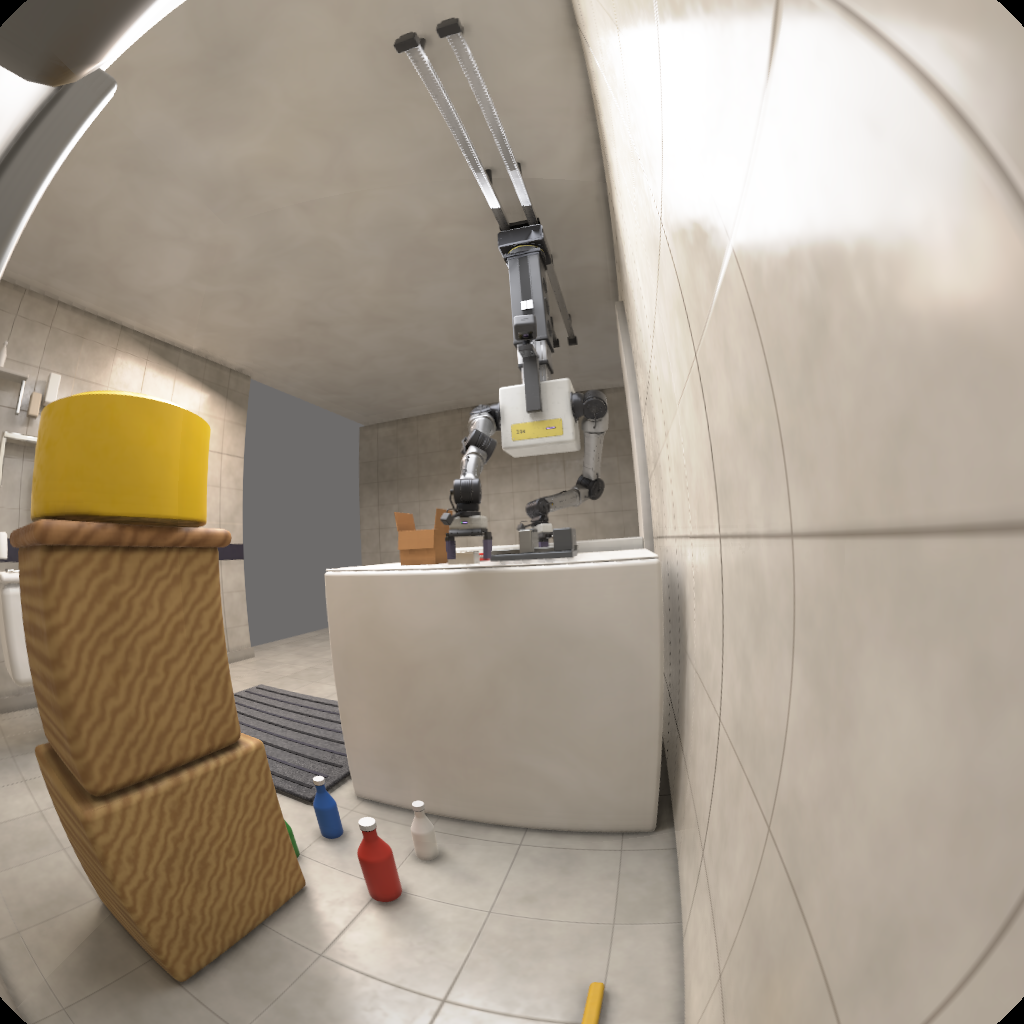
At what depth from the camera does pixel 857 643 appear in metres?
0.20

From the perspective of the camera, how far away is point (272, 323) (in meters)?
2.58

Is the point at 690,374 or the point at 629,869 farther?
the point at 629,869

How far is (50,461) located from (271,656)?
11.140 feet

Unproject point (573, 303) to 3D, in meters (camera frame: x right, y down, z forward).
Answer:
(0.444, -1.505, 2.798)

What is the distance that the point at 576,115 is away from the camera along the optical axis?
1188 millimetres

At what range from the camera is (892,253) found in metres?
0.11

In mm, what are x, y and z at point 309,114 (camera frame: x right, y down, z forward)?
(-801, -1572, 1015)

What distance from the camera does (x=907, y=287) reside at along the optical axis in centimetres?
11.3

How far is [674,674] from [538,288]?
1653 millimetres

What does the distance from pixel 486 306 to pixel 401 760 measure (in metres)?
2.79

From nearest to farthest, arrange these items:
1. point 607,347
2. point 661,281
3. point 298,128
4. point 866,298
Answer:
point 866,298 < point 661,281 < point 298,128 < point 607,347

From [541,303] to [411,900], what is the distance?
216.4cm

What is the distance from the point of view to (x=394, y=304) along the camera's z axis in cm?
264.2

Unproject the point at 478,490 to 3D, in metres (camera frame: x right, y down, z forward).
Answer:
(-0.089, -0.057, 1.128)

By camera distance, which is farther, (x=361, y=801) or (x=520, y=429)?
(x=520, y=429)

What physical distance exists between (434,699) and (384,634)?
25.1 cm

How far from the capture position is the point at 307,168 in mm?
1311

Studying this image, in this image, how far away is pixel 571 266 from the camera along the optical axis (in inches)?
92.18

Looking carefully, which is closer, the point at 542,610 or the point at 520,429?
the point at 542,610

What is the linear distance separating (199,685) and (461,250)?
240.8 centimetres

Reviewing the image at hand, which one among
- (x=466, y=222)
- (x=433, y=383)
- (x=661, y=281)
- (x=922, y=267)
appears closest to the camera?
(x=922, y=267)

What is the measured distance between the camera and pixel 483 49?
851 mm
